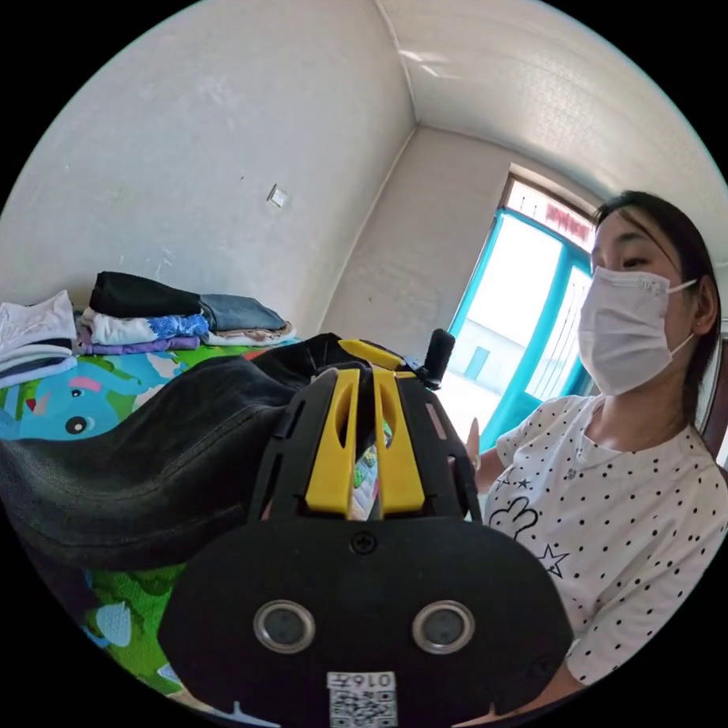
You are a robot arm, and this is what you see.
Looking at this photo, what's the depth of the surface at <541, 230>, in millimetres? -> 1507 mm.
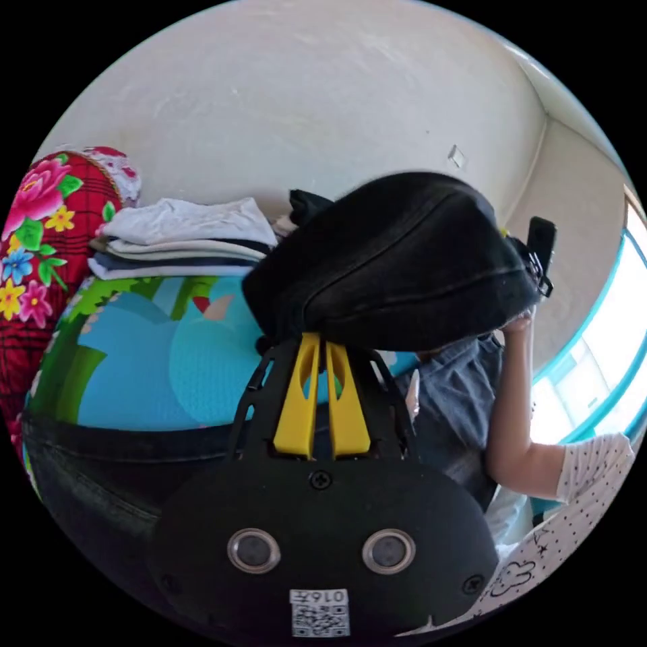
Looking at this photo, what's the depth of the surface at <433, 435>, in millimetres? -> 244 mm.
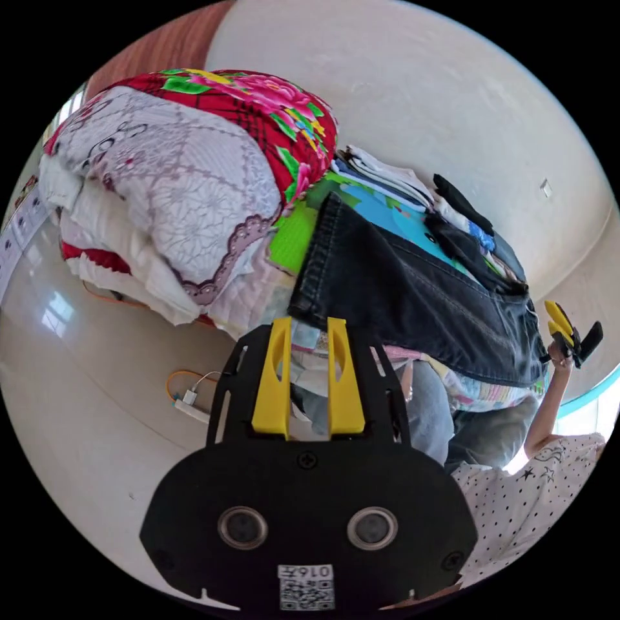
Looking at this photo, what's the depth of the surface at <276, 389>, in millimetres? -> 74 mm.
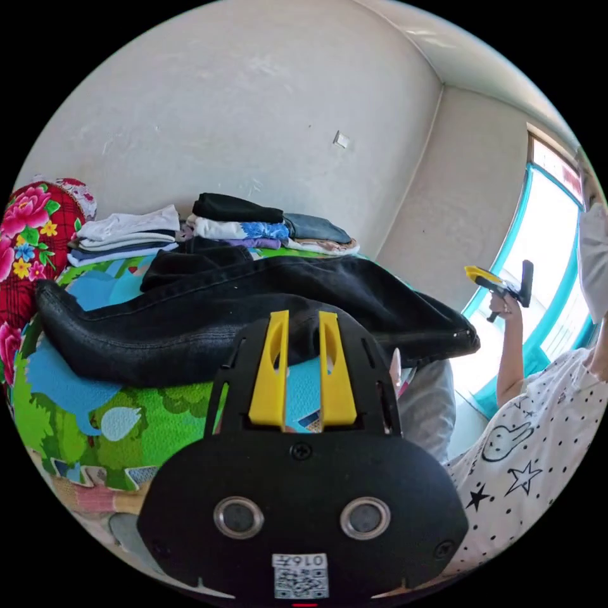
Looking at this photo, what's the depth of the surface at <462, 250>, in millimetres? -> 1192 mm.
